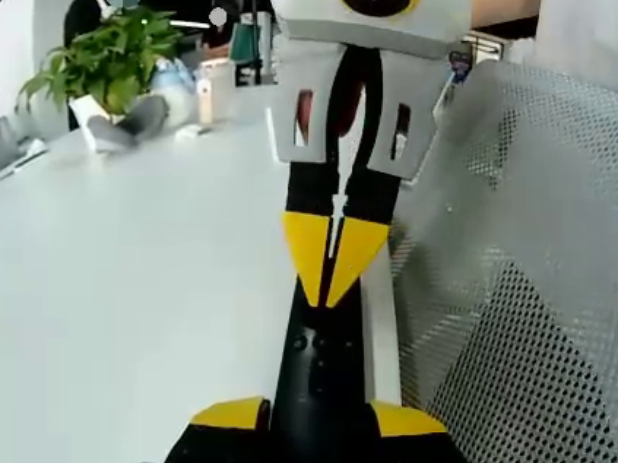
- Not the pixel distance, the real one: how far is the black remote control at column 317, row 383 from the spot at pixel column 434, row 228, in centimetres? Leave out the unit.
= 15.7
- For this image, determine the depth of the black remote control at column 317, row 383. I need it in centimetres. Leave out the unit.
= 11.1
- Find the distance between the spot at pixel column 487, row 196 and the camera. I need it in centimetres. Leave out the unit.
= 18.3
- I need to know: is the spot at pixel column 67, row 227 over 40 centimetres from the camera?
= no
